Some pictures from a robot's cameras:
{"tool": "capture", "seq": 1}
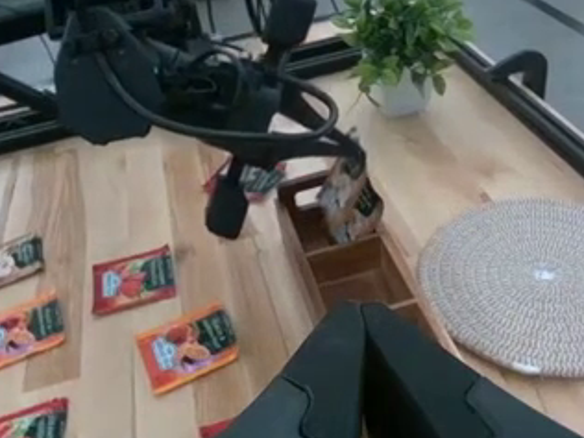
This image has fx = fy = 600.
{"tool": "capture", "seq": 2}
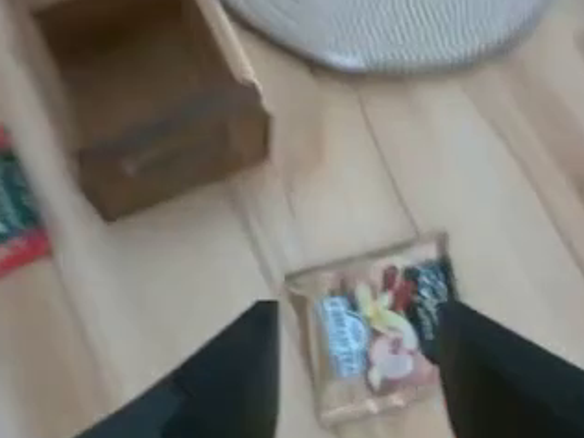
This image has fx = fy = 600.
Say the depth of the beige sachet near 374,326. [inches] 9.9
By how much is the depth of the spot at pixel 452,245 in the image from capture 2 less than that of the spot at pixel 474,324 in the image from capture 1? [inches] 7.3
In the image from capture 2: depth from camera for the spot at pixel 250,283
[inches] 10.0
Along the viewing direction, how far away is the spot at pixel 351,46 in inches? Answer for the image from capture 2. 11.3
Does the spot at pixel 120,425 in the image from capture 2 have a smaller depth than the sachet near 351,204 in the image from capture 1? Yes
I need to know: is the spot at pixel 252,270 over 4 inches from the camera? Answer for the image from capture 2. Yes
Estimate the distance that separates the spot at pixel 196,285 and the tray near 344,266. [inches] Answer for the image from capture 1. 5.4
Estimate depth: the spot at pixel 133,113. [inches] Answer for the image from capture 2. 10.6
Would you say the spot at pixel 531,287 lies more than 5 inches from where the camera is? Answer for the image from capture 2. Yes
